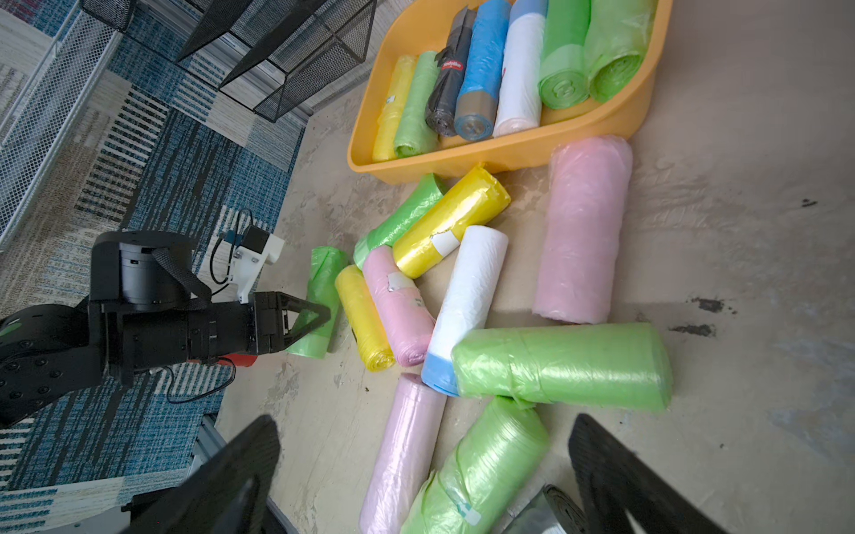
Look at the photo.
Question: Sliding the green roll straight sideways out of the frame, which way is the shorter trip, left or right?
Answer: Right.

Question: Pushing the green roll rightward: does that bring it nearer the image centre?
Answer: No.

